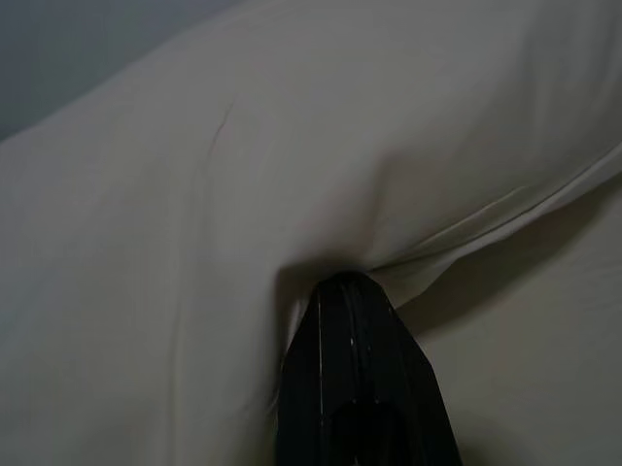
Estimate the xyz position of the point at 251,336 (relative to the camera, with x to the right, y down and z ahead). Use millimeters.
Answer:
(-12, 23, 82)

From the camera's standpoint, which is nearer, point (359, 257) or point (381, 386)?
point (381, 386)

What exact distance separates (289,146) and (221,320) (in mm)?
51

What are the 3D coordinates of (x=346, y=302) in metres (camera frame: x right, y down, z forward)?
(0.007, 0.015, 0.080)

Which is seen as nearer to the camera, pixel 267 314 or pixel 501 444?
pixel 267 314

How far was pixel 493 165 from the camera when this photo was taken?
0.105 metres

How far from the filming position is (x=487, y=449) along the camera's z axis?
0.158 metres

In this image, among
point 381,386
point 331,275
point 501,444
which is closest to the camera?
point 381,386

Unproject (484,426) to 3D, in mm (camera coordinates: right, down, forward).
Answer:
(72, 83, 163)

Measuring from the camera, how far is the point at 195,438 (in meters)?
0.083

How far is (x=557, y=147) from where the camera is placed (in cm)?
11.5

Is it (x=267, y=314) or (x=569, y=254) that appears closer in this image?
(x=267, y=314)

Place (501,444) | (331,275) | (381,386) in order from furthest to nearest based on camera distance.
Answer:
(501,444) > (331,275) > (381,386)

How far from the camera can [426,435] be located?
0.062 m

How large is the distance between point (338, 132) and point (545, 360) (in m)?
0.141

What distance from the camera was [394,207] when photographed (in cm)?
9.7

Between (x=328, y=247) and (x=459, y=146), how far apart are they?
0.044 metres

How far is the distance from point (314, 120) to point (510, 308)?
139 millimetres

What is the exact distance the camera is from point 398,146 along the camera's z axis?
0.097m

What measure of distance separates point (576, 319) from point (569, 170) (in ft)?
0.295

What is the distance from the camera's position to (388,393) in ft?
0.211

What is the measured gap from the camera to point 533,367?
170mm

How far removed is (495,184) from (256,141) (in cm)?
7.0
